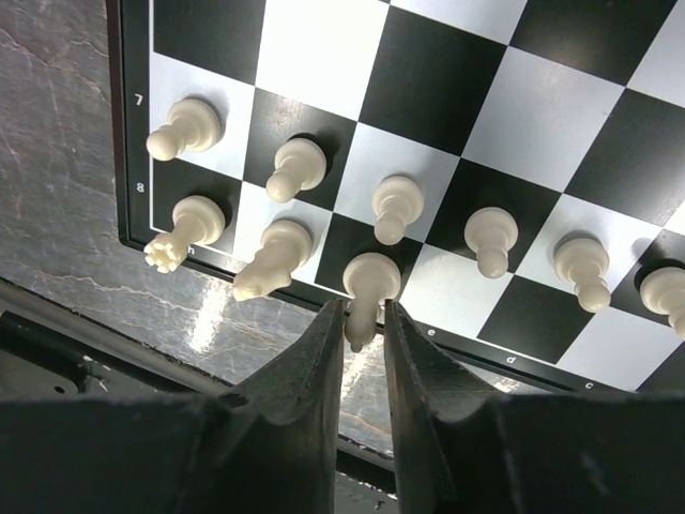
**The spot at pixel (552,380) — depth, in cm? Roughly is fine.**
Close to 17 cm.

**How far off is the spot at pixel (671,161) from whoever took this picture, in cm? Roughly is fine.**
I'd estimate 12 cm.

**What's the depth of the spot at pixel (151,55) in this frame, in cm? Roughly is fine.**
Looks like 14 cm.

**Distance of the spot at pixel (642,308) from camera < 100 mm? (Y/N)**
N.

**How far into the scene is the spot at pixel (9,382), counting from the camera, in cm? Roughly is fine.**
The depth is 27 cm.

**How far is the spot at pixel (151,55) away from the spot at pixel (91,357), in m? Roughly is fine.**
~0.18 m

